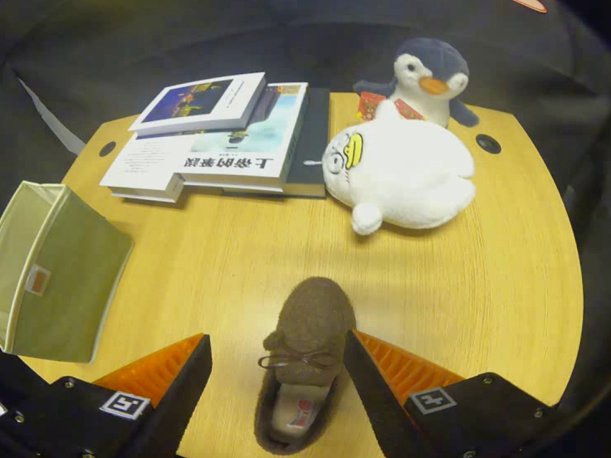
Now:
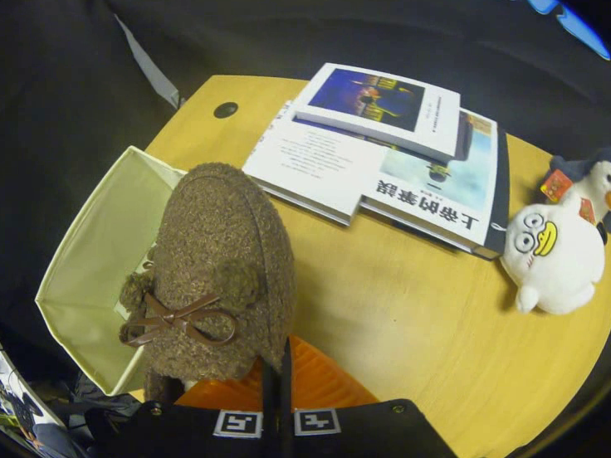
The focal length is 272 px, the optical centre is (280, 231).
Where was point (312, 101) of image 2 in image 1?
[145, 119]
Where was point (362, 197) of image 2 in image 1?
[176, 175]
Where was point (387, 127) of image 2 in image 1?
[191, 117]
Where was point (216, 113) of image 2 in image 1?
[101, 153]
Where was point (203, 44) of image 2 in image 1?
[90, 98]
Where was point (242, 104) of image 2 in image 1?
[118, 141]
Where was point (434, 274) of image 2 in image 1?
[265, 225]
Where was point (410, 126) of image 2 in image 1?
[209, 110]
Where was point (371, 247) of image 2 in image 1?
[204, 218]
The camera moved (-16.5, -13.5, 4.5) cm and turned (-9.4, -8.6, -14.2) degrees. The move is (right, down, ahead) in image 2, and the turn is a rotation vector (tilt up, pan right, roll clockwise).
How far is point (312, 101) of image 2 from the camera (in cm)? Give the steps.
Same point in image 1: (145, 119)
Lens distortion: too large to triangulate
Depth ≈ 36.2 cm
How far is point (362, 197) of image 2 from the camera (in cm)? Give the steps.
Same point in image 1: (176, 175)
Lens distortion: too large to triangulate
Depth ≈ 32.5 cm
